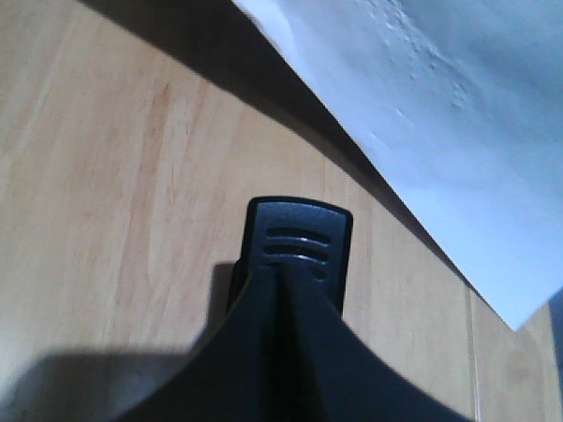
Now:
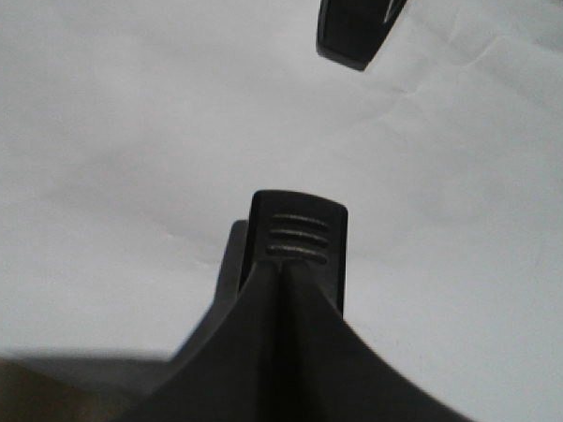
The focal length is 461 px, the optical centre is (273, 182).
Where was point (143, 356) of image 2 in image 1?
[162, 348]
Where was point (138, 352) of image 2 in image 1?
[157, 344]
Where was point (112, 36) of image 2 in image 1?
[125, 63]
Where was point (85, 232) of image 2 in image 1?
[108, 241]
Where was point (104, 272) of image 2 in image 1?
[125, 276]
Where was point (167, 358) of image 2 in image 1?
[182, 349]
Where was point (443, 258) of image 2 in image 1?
[427, 255]
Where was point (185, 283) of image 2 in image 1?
[196, 284]
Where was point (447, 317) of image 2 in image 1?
[431, 308]
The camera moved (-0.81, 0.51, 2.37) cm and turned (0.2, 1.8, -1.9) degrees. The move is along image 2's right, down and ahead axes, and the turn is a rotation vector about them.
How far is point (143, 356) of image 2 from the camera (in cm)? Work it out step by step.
Match in image 1: (162, 348)
Lens distortion: small
Corrected for the turn = (162, 348) rotated by (-0.2, -1.8, 1.9) degrees = (141, 347)
Shift in y = 347 - 356 = -9 px, too small to triangulate
Depth by eye: about 17.1 cm
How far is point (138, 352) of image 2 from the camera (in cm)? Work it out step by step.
Match in image 1: (157, 344)
Lens distortion: small
Corrected for the turn = (157, 344) rotated by (-0.2, -1.8, 1.9) degrees = (136, 343)
Shift in y = 343 - 352 = -9 px, too small to triangulate
Depth by eye: about 17.1 cm
